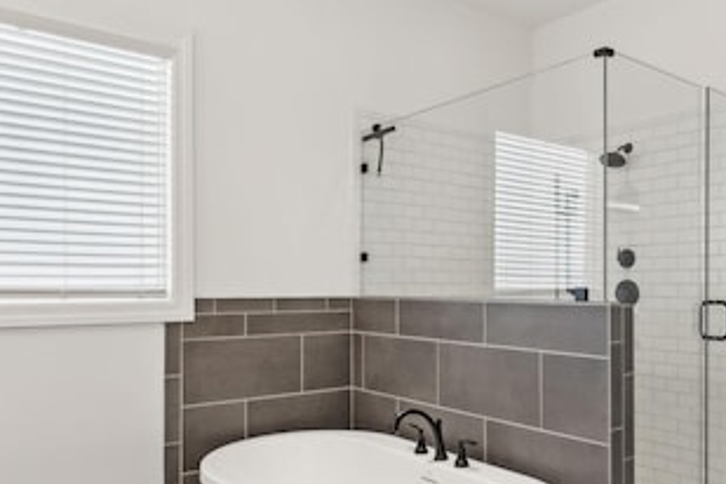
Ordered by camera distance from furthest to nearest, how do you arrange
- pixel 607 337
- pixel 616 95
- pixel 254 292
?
pixel 254 292 → pixel 616 95 → pixel 607 337

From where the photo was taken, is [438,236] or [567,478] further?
[438,236]

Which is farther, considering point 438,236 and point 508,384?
point 438,236

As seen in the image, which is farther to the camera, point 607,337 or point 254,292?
point 254,292

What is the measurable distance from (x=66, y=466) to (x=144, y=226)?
3.16 ft

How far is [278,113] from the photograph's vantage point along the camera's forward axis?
124 inches

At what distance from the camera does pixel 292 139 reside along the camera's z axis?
3.17 m

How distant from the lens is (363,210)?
3.36 meters

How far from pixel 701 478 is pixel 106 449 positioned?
238cm

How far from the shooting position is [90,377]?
2.63 metres

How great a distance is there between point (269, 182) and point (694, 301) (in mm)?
1909

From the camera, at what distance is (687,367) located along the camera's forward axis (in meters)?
2.65

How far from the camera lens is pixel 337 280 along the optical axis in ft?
10.8

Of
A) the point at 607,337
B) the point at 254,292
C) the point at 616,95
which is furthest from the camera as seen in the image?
the point at 254,292

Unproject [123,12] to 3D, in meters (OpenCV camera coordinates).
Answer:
(-0.90, -0.86, 2.79)

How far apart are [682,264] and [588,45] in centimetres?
167

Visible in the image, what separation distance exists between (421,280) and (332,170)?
69 centimetres

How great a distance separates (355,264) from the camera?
333 centimetres

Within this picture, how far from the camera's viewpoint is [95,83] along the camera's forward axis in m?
2.77

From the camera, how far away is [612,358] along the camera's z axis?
205 centimetres

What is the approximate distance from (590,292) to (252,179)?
61.2 inches

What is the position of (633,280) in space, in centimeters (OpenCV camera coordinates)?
(103, 15, 244)

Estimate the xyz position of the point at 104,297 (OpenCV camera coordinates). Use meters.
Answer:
(-0.99, 0.23, 2.71)
